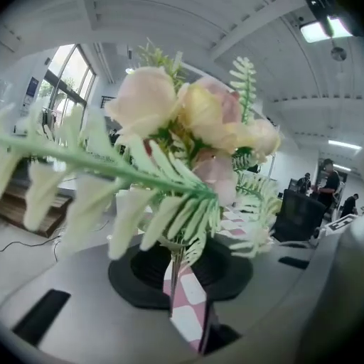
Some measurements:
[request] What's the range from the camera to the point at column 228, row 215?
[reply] approximately 22.1 in
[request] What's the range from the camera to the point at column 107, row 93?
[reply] approximately 154.1 in
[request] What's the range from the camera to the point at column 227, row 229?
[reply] approximately 16.5 in
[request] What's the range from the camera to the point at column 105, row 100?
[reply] approximately 158.9 in
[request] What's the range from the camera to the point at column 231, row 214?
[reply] approximately 22.9 in
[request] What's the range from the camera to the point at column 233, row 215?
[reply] approximately 22.2 in
